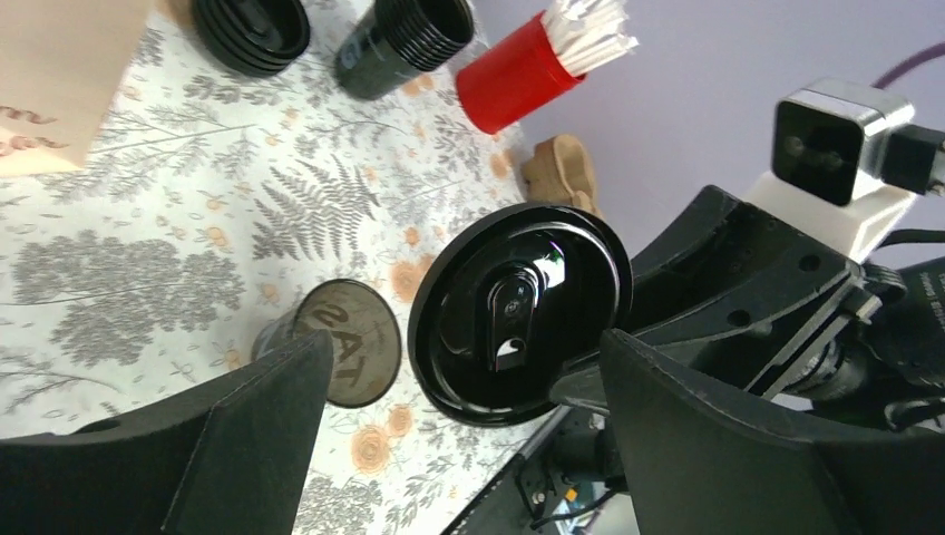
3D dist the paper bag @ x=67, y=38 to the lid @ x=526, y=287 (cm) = 23.0
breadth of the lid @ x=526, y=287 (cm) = 8.6
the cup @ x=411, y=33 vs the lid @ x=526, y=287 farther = cup
